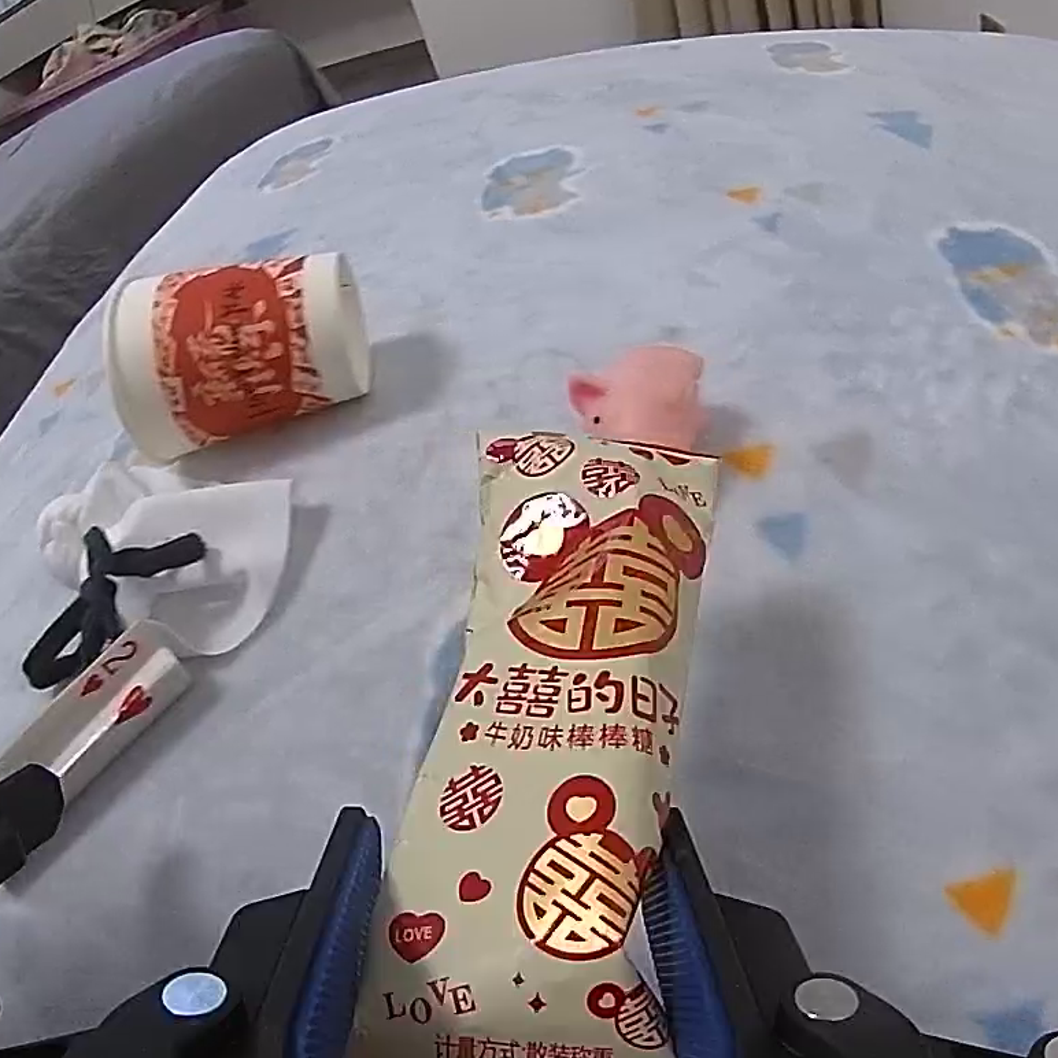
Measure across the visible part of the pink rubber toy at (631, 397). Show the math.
True size ≈ 3.4 cm
Edges: (569, 397), (698, 397)
Apparent size = 698 − 569 = 129 px
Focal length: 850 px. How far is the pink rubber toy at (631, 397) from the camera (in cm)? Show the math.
Depth = focal length × true size / apparent size = 850 × 3.4 / 129 = 22.4 cm
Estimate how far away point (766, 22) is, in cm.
137.2
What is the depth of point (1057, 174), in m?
0.285
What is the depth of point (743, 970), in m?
0.082
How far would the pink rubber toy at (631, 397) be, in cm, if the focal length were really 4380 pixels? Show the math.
Depth = focal length × true size / apparent size = 4380 × 3.4 / 129 = 115.4 cm
